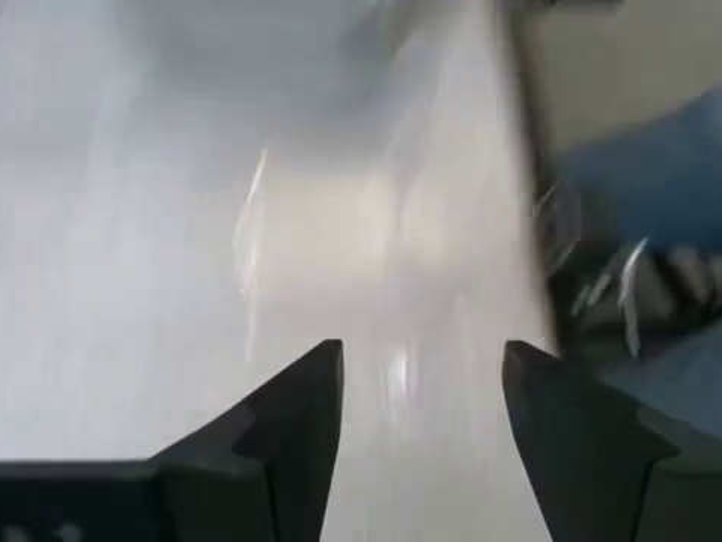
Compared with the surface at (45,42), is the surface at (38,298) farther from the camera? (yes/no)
No.
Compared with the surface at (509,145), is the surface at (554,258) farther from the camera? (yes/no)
No.
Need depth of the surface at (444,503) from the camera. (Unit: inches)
About 10.2 in.
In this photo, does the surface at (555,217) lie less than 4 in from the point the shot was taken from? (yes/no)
No.
